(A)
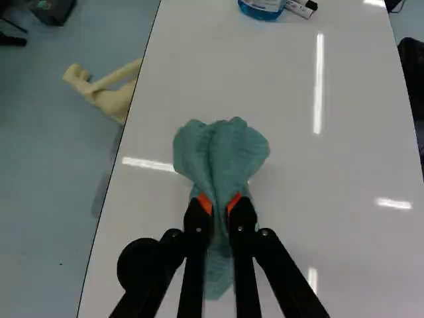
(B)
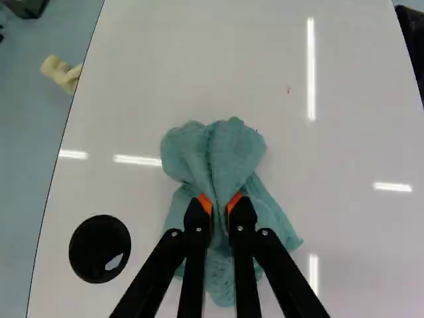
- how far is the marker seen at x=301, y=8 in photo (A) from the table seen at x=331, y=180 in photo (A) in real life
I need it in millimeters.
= 421
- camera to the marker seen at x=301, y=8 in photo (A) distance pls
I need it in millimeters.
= 378
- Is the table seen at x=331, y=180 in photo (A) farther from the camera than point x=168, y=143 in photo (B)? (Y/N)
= Y.
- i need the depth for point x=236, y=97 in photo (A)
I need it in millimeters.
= 338
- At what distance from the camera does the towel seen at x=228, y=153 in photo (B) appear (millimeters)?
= 184
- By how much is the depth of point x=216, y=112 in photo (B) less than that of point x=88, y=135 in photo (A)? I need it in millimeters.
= 879
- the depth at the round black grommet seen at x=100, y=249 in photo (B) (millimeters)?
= 215
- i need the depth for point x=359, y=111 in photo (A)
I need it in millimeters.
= 328
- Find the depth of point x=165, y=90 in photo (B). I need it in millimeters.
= 266
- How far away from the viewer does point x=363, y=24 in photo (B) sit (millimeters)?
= 294
